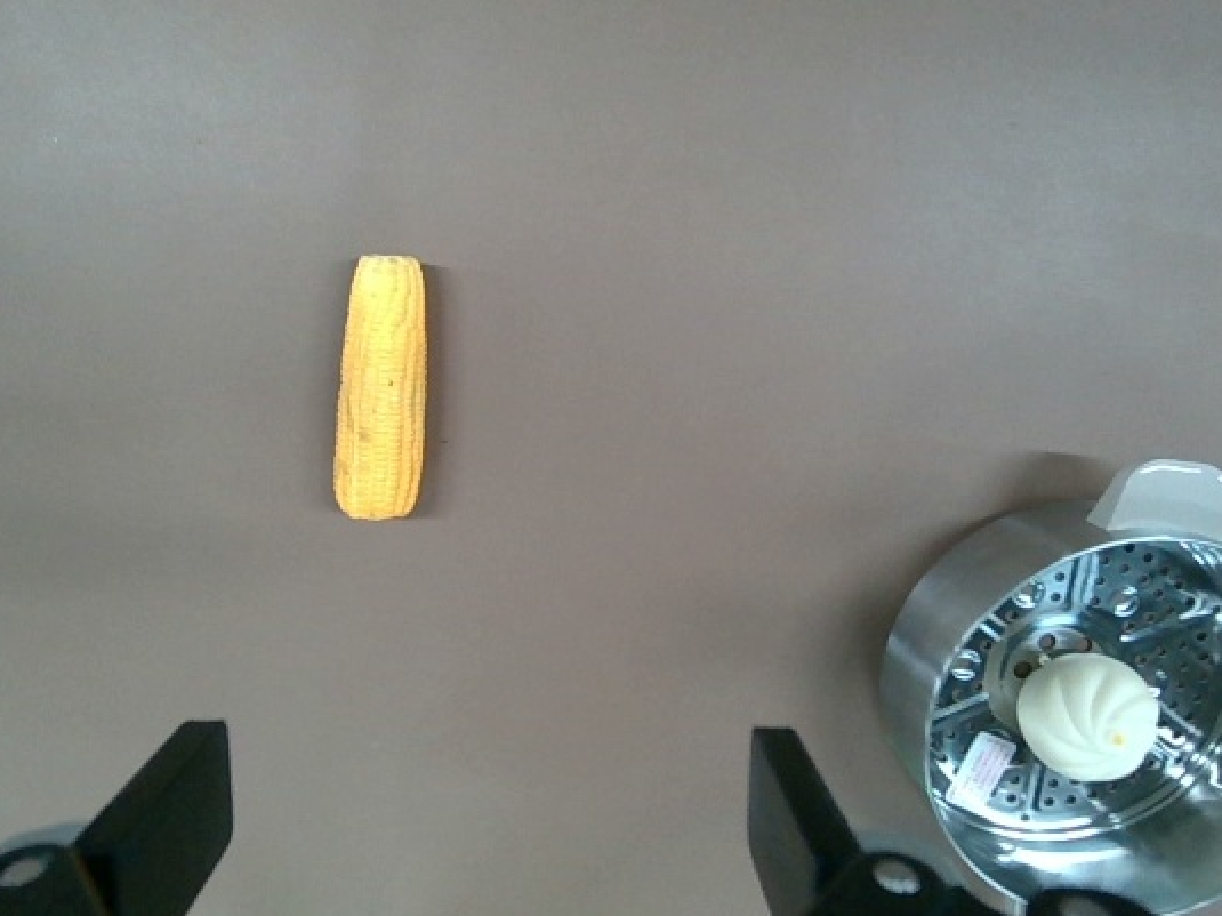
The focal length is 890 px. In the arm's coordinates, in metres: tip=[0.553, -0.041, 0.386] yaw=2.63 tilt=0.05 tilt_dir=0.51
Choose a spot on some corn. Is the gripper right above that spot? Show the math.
Corn: pixel (384, 421)
Going straight down, the gripper lands at: (548, 424)
Gap right in the image ≈ -0.091 m
Gap up in the image ≈ 0.009 m
Image right, in the arm's axes = (cos(yaw), sin(yaw)) = (cos(2.63), sin(2.63)) = (-0.872, 0.490)
Image up, in the arm's axes = (-sin(yaw), cos(yaw)) = (-0.490, -0.872)
Move = gap right × image right + gap up × image up = -0.091 × (-0.872, 0.490) + 0.009 × (-0.490, -0.872) = (0.075, -0.052) m
Goal = tip + move = (0.553, -0.041) + (0.075, -0.052) = (0.628, -0.093) m
Length of the move = √(0.075² + (-0.052)²) = 0.091 m
Lined up (within 0.02 m)? 0.091 ≥ 0.02, so no
